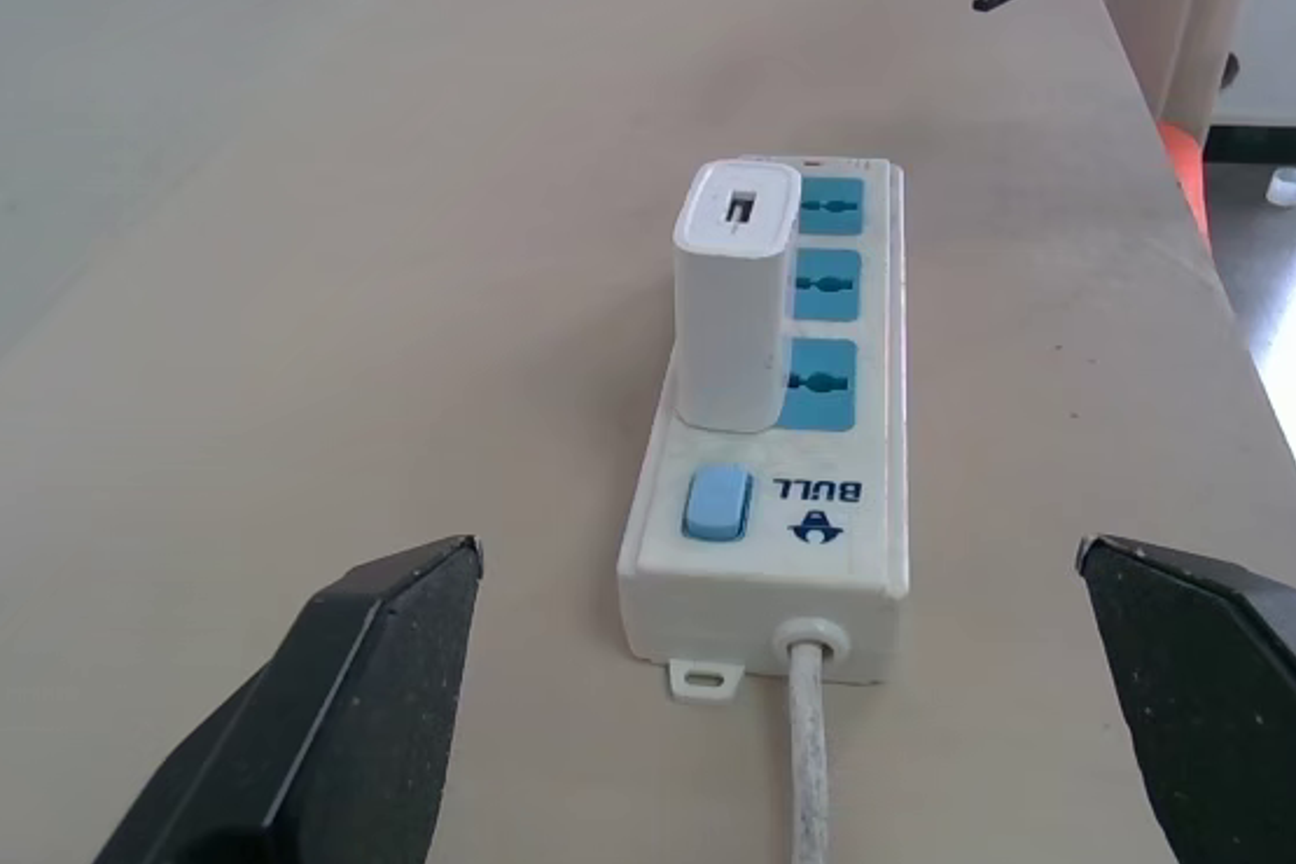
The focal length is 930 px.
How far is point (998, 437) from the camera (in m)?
0.241
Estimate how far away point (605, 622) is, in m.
0.205
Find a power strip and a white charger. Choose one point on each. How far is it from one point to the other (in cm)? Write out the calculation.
Power strip: at (722, 587), depth ≈ 17.6 cm
White charger: at (739, 220), depth ≈ 17.6 cm
Gap across the image ≈ 7.0 cm
Depth gap = 17.6 − 17.6 = 0.0 cm
Straight-line distance = √(gap across the image² + depth gap²) = √(7.0² + 0.0²) = 7.0 cm
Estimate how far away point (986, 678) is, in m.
0.193
